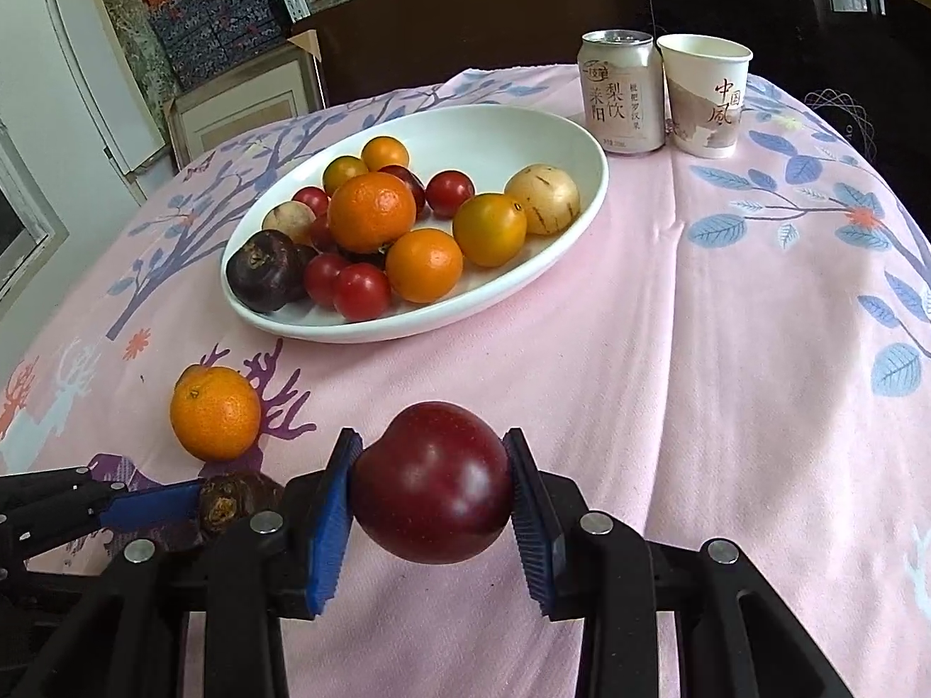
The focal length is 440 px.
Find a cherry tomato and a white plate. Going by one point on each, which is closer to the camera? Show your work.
Cherry tomato: at (361, 296), depth ~ 20.4 cm
White plate: at (487, 142), depth ~ 32.0 cm
Compare the depths: 20.4 < 32.0
Closer: cherry tomato
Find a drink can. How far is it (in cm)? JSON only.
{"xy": [621, 62], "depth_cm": 23.5}
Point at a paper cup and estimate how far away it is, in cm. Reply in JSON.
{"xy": [704, 69], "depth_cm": 20.6}
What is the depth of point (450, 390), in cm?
19.2
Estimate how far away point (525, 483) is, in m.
0.095
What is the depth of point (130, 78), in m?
1.039
